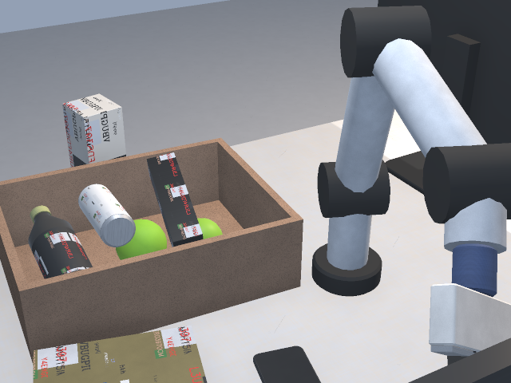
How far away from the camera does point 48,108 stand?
4.060 m

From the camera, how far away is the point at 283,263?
3.603ft

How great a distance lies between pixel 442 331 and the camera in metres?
0.692

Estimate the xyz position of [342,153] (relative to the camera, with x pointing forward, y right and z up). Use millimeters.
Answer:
(1003, 117, 51)

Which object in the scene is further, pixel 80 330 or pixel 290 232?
pixel 290 232

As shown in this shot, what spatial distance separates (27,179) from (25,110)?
9.900ft

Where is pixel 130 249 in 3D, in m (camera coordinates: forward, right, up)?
(1.119, -0.187, -0.087)

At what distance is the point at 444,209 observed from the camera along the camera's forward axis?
2.476ft

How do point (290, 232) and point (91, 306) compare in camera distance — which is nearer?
point (91, 306)

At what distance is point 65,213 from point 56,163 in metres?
2.349

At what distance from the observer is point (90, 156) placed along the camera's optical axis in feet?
4.069

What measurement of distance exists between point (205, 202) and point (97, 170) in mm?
215

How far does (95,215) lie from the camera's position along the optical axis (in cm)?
110.5

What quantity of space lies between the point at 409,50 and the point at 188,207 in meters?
0.435

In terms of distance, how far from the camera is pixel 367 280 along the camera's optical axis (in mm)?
1103

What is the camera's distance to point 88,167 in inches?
47.72
